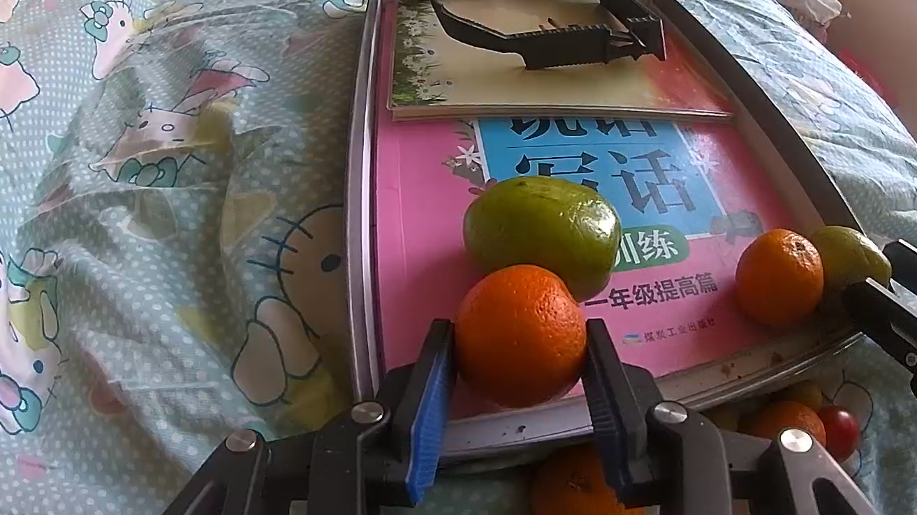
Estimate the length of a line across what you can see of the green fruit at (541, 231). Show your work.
True span ≈ 5.2 cm
Opposite edges: (468, 209), (615, 254)
Apparent span = sqrt((615 - 468)^2 + (254 - 209)^2) = 154 px
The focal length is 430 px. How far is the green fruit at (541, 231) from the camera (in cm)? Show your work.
Depth = focal length * true span / apparent span = 430 * 5.2 / 154 = 14.5 cm
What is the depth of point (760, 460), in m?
0.064
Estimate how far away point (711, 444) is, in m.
0.066
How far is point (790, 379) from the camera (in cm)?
14.2
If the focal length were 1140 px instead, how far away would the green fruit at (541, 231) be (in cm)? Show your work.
Depth = focal length * true span / apparent span = 1140 * 5.2 / 154 = 38.5 cm
